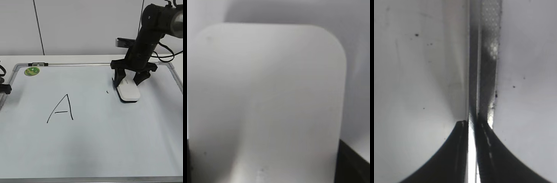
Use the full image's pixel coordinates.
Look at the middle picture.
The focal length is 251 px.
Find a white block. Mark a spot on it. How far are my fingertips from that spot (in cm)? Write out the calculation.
Where the fingertips would meet: pixel (260, 154), depth ≈ 12.1 cm
White block: pixel (265, 126), depth ≈ 9.9 cm
Forward = object depth − fingertip depth = 9.9 − 12.1 = -2.2 cm
Right of the fingertips ≈ 0.2 cm
Down from the fingertips ≈ -1.6 cm
Total distance = √(forward² + right² + down²) = √((-2.2)² + 0.2² + (-1.6)²) = 2.7 cm
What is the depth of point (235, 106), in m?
0.097
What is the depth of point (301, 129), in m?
0.099
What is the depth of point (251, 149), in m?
0.101
